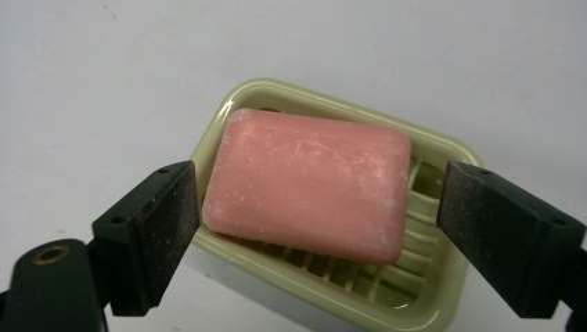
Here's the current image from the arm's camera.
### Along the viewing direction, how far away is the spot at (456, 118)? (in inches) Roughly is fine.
Close to 6 inches.

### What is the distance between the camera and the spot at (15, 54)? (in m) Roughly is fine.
It's 0.22 meters away.

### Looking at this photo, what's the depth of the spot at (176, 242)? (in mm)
Roughly 82 millimeters from the viewpoint.

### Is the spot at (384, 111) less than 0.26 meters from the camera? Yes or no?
Yes

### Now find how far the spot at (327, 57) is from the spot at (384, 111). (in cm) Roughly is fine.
Looks like 5 centimeters.

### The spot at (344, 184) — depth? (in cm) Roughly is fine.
It's about 11 centimeters away.

